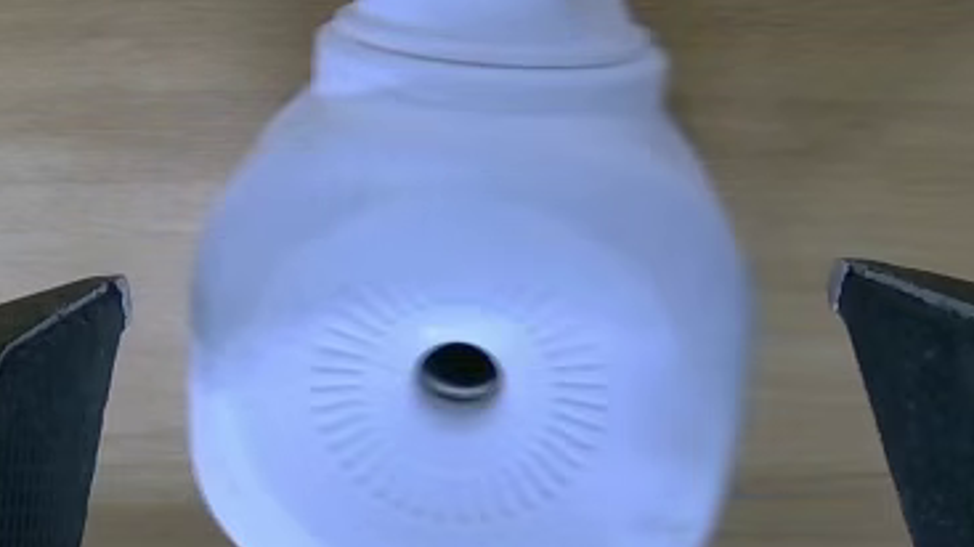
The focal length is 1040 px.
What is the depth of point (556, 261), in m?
0.092
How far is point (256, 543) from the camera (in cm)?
10.4
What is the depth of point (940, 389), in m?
0.085
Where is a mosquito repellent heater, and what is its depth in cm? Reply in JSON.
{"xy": [476, 288], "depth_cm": 9.3}
